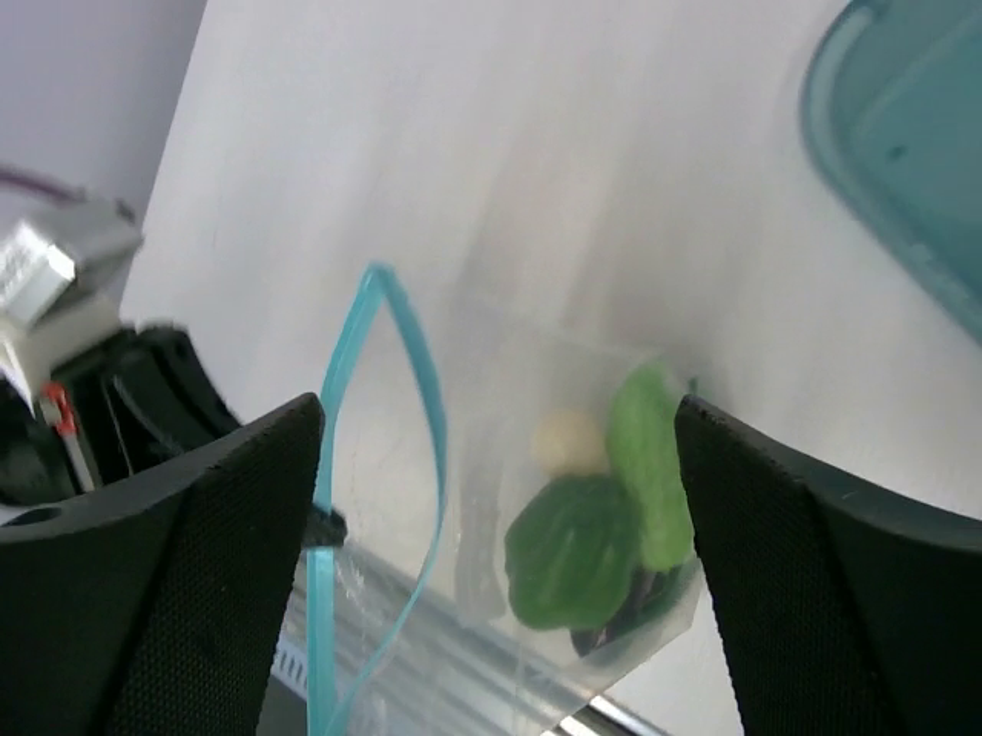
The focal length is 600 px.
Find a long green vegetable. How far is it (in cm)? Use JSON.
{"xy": [648, 462], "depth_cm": 36.2}
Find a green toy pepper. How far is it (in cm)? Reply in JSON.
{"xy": [571, 554], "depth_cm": 35.7}
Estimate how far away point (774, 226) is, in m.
0.402
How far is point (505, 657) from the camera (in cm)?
46.8
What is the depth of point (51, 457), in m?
0.236
